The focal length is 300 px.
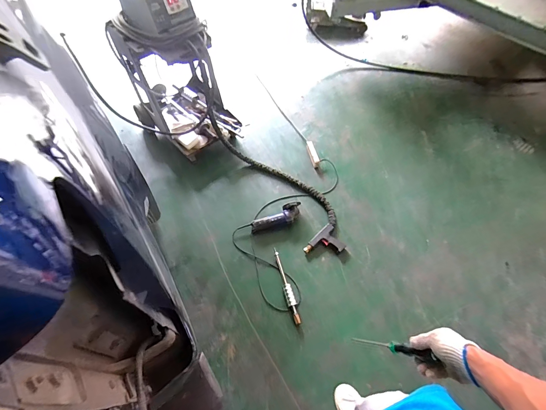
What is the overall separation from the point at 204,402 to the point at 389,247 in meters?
1.24

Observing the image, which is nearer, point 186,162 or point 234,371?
point 234,371

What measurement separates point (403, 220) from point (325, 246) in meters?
0.49

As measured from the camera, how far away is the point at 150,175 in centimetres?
184.3

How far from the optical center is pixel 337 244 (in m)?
1.58

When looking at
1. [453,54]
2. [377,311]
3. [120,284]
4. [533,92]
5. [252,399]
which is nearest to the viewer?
[120,284]

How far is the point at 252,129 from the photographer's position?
2.07 m

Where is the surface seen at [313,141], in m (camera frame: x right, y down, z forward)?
(0.262, -0.406, 1.933)

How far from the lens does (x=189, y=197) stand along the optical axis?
174.2cm

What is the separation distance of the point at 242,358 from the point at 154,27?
148.2 cm

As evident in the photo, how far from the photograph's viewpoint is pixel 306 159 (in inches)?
73.21

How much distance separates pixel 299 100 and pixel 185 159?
941 mm

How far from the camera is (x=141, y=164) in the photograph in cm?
188.9

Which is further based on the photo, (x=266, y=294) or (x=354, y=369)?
(x=266, y=294)

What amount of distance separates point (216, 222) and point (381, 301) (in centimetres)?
92.8

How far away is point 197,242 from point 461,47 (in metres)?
2.27

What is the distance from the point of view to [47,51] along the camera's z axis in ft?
2.69

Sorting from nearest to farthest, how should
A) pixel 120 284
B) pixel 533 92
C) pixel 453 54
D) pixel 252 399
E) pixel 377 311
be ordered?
pixel 120 284, pixel 252 399, pixel 377 311, pixel 533 92, pixel 453 54

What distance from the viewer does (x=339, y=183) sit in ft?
5.89

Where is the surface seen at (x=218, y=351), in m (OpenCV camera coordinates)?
(-0.236, 0.632, 1.296)

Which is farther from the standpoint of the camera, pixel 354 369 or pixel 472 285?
pixel 472 285

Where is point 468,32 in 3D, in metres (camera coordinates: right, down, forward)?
(1.314, -1.157, 2.026)

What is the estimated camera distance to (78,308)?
1.347 feet
